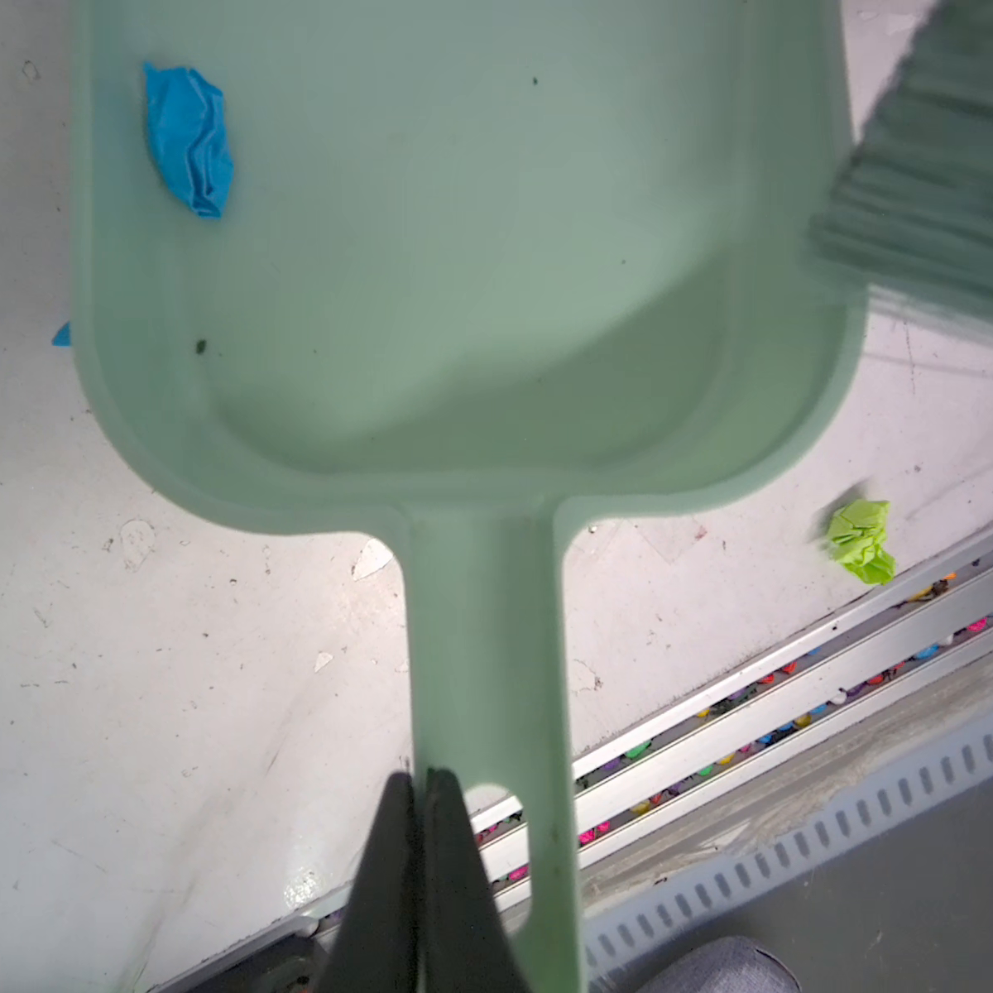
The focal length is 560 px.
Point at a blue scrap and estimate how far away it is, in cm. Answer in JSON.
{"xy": [188, 139], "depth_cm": 11.9}
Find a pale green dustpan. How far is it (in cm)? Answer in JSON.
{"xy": [491, 328], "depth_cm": 13.2}
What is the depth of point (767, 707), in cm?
25.6
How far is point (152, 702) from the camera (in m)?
0.220
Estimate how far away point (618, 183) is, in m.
0.130
